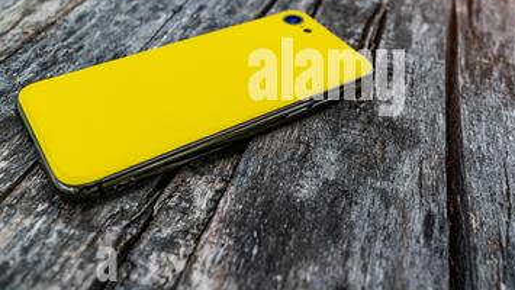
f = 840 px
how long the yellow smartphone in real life around 127mm
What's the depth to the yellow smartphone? around 324mm
